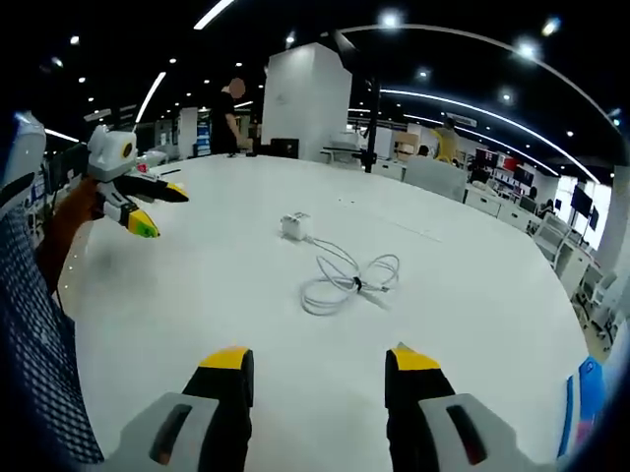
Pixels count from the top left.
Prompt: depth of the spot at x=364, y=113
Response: 4849mm.

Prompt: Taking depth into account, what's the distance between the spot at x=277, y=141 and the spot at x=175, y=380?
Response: 3221mm.

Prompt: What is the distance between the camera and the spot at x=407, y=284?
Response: 255mm.

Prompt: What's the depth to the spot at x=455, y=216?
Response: 571mm.

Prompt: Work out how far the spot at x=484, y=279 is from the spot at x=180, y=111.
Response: 7594mm.

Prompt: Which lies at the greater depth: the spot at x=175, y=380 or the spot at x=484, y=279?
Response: The spot at x=484, y=279.

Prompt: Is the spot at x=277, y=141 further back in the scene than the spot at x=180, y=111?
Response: No.

